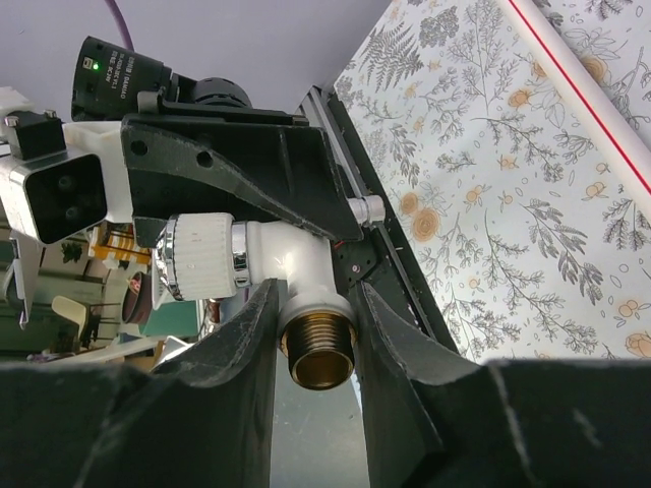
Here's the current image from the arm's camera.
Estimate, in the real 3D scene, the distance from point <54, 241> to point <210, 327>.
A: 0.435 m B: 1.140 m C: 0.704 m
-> C
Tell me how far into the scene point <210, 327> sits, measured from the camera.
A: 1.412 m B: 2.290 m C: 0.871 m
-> C
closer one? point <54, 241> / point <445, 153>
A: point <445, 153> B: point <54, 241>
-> B
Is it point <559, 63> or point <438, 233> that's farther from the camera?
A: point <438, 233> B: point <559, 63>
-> A
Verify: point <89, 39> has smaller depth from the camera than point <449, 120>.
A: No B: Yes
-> B
